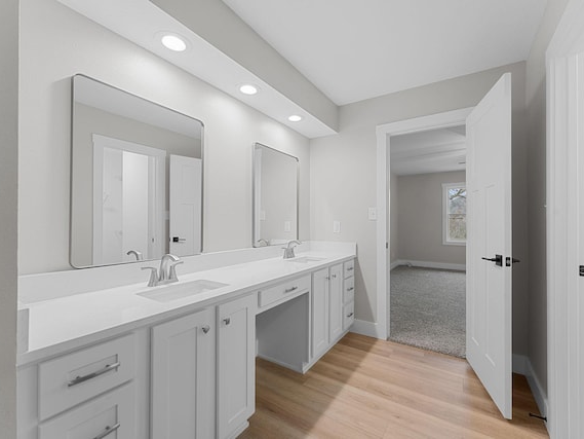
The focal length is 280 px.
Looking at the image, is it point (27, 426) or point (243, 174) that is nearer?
point (27, 426)

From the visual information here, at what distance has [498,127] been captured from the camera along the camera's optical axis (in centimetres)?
169

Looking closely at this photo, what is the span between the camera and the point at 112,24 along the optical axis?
140 centimetres

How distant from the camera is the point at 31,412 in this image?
78cm

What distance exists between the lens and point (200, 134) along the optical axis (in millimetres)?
1892

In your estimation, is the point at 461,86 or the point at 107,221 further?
the point at 461,86

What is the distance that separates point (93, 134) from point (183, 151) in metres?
0.49

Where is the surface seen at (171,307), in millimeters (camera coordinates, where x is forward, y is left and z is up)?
(1116, 472, -349)

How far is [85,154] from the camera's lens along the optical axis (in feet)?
4.49

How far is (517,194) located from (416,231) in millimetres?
5193

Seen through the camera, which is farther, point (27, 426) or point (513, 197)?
point (513, 197)

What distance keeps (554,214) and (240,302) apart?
168cm

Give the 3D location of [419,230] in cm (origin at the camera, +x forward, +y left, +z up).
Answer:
(699, -325, -29)

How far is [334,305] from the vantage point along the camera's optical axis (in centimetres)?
241

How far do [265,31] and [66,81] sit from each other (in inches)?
46.8

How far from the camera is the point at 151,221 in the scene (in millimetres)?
1652

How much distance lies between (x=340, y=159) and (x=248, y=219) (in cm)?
127

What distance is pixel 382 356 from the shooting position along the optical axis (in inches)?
92.3

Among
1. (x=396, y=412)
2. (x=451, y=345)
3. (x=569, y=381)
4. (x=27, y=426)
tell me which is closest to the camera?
(x=27, y=426)

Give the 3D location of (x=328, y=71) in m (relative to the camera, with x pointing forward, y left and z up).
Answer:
(2.34, -0.31, 1.24)

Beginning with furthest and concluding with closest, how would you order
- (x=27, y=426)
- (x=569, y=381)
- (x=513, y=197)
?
(x=513, y=197), (x=569, y=381), (x=27, y=426)

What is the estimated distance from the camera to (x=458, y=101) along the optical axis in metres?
2.37

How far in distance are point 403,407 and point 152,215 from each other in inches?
75.6
